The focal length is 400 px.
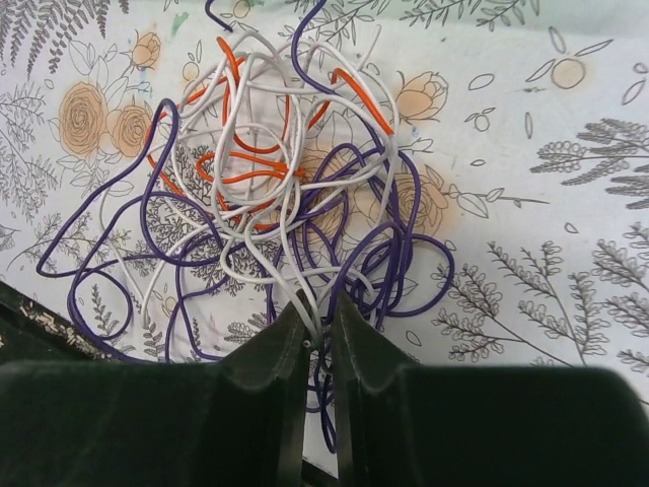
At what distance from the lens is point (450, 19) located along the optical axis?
0.451 ft

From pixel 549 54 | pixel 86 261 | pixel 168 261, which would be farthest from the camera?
pixel 86 261

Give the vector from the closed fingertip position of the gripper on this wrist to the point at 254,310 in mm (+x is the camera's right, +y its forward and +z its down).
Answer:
(-30, 27, 9)

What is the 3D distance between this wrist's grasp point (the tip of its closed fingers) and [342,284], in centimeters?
1.0

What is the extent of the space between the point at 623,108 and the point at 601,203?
0.029 meters

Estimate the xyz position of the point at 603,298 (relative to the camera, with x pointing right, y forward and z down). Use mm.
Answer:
(87, 123, 16)

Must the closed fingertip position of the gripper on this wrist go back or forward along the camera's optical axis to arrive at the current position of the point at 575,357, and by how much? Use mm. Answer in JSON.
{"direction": "back", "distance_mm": 23}

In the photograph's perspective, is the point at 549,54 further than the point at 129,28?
No

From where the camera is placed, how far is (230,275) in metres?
0.174

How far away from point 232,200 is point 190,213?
4.3 cm

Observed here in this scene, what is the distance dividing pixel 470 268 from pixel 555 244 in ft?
0.090

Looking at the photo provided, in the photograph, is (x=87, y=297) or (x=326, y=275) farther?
(x=87, y=297)

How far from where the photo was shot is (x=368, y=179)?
5.89 inches

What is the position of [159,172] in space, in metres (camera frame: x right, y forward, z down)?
(-0.077, 0.185, -0.035)

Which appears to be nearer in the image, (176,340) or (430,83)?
(430,83)

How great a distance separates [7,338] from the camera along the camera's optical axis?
265 millimetres

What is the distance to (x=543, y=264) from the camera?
129mm

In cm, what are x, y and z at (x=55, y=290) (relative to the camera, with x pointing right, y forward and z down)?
(-15.9, 23.3, 2.5)

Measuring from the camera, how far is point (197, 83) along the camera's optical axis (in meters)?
0.181

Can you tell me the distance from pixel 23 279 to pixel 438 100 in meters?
0.260

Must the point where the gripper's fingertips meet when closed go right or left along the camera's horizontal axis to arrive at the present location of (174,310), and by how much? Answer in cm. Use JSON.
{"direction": "left", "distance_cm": 7.2}

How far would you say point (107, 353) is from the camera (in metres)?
0.239

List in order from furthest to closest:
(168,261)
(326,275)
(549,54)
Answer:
1. (168,261)
2. (326,275)
3. (549,54)

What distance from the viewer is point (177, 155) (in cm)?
19.0

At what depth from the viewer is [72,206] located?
0.733 ft

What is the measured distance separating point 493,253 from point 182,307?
142 mm

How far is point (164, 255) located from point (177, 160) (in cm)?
4.6
